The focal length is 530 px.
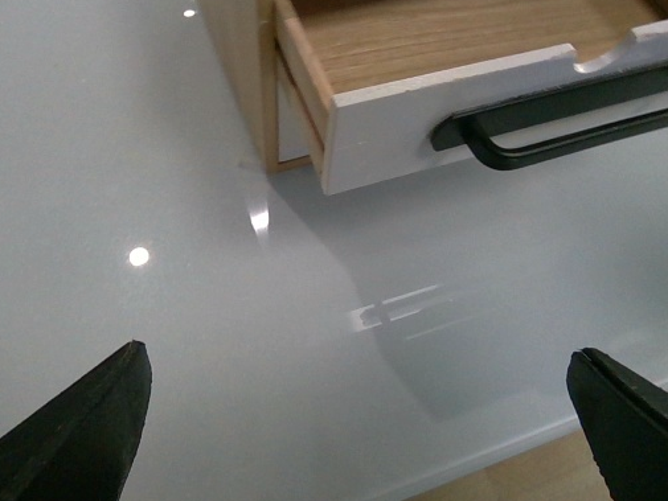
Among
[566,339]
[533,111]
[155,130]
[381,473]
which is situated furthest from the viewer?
[155,130]

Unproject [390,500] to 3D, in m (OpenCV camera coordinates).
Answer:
(0.038, 0.169, 0.357)

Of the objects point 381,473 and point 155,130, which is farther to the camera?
point 155,130

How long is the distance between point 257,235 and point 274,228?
1.7 cm

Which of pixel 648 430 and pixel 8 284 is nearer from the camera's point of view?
pixel 648 430

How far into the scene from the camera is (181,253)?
433mm

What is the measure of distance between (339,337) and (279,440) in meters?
0.09

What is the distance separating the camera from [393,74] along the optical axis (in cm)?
36.0

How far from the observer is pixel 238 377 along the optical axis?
0.39m

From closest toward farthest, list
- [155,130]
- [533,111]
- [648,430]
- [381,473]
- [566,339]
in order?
[648,430]
[533,111]
[381,473]
[566,339]
[155,130]

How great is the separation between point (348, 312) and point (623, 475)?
0.34 m

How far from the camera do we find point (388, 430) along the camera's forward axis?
381mm

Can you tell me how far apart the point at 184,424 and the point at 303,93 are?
0.789 ft

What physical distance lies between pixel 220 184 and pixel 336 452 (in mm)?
247

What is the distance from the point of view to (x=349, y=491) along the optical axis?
14.08 inches

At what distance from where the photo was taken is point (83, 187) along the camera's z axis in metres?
0.46

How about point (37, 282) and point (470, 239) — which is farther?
point (470, 239)

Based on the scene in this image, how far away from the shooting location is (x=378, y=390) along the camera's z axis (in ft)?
1.30

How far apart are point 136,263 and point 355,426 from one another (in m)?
0.22

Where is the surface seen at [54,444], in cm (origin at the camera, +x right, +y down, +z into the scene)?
(-3.8, 2.6, 6.9)

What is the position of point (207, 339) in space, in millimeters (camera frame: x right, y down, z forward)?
(-98, 68, 400)

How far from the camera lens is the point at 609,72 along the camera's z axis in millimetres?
316

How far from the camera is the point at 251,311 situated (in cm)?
41.5
